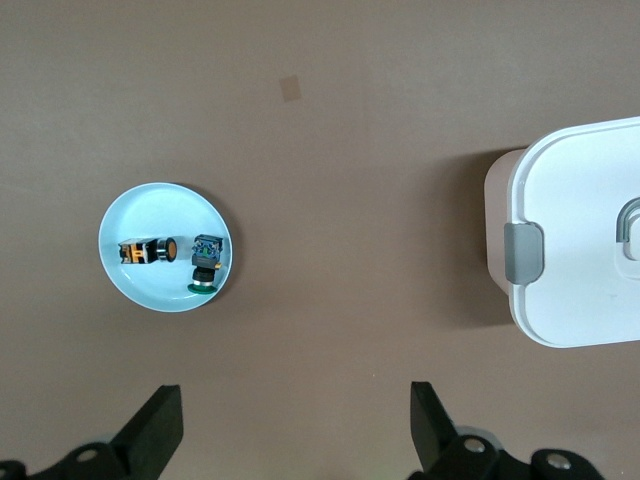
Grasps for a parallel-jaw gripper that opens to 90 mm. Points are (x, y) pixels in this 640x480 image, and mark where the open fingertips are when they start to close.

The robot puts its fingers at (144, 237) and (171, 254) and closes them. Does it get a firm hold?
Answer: No

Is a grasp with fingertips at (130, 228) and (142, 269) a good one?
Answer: Yes

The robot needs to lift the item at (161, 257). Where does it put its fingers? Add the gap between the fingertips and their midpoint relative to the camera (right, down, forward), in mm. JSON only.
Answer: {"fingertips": [[150, 229], [154, 265]], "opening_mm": 52, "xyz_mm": [-238, 5, 540]}

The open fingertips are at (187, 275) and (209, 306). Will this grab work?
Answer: Yes

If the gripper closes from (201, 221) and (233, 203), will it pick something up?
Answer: Yes

